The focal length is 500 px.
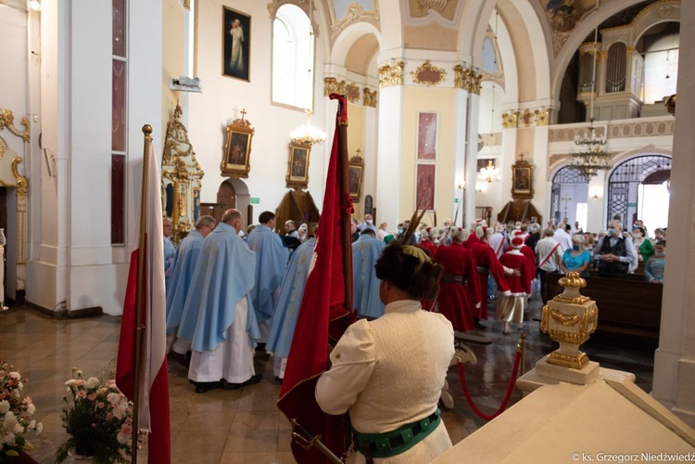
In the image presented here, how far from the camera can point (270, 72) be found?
16.0m

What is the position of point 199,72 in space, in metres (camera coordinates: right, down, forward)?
(-4.19, -4.50, 14.08)

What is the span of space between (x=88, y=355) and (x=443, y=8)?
1265 centimetres

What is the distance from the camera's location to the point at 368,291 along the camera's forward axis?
5773 mm

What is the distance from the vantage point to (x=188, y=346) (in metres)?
5.70

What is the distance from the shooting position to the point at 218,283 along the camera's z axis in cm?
487

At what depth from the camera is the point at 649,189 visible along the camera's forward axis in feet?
71.1

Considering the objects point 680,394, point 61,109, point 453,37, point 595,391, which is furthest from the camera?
point 453,37

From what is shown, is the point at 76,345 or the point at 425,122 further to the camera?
the point at 425,122

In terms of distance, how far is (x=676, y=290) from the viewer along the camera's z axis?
149 inches

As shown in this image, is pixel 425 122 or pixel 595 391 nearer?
pixel 595 391

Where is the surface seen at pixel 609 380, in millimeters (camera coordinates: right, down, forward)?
(1271, 722, 2414)

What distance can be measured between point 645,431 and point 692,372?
6.51ft

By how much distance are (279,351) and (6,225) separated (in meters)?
6.66

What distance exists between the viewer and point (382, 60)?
1452cm

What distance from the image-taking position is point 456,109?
14.3m

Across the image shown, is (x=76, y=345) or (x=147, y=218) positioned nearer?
(x=147, y=218)

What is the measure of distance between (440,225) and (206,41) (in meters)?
8.59

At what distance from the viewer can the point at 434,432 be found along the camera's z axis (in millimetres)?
2025

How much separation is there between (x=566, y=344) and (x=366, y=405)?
3.62 ft

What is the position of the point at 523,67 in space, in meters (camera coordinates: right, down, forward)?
(7.08, -6.63, 20.03)

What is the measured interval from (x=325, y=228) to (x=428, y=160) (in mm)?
12628

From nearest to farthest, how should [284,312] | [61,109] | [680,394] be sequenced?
[680,394], [284,312], [61,109]
